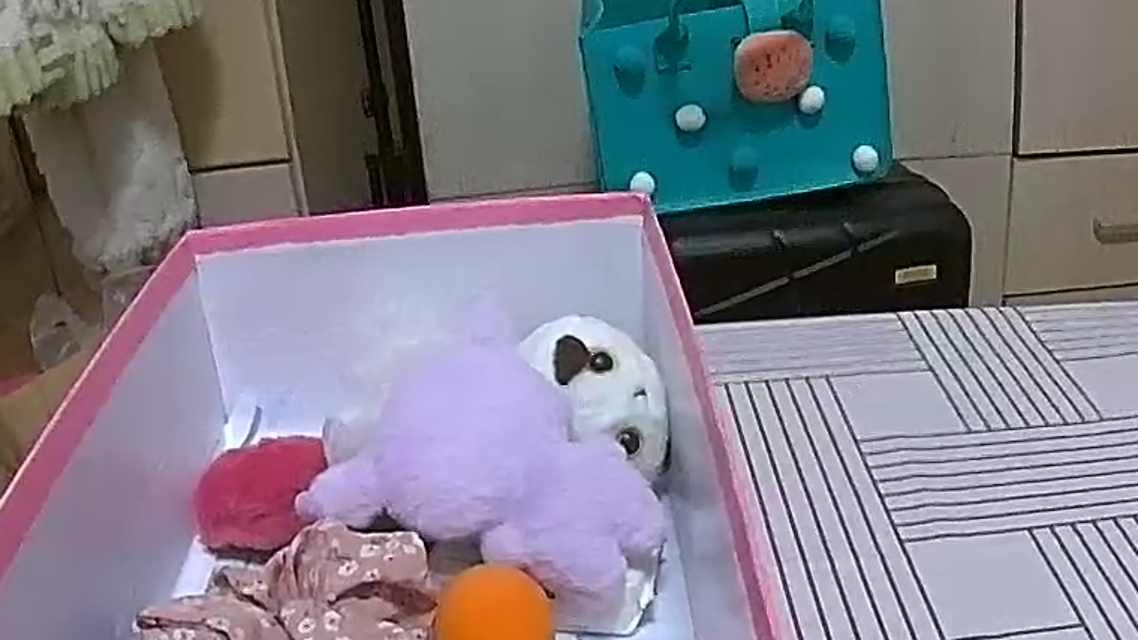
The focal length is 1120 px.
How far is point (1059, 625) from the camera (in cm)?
36.8
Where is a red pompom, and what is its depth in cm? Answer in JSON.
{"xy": [261, 493], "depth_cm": 42.3}
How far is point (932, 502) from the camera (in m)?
0.441
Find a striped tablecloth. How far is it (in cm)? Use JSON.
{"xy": [1126, 493], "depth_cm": 43.1}
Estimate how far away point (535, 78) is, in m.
1.182
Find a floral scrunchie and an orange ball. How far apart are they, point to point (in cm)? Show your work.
Floral scrunchie: at (303, 621), depth ≈ 31.5 cm
Orange ball: at (493, 621), depth ≈ 35.1 cm
Difference in the image plane ≈ 5.4 cm
Depth difference = 35.1 - 31.5 = 3.6 cm
Straight-line distance = √(difference in the image plane² + depth difference²) = √(5.4² + 3.6²) = 6.5 cm
